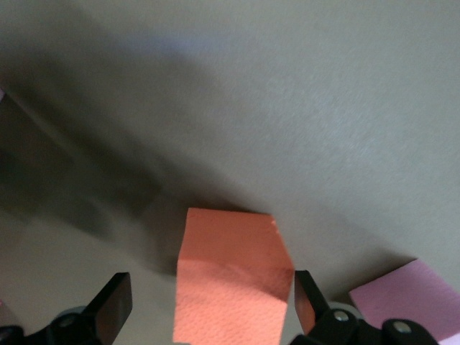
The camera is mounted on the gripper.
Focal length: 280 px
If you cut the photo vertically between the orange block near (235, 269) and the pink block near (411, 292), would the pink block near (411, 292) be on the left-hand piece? no
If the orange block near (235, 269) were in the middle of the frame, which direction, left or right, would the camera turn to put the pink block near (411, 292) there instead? right
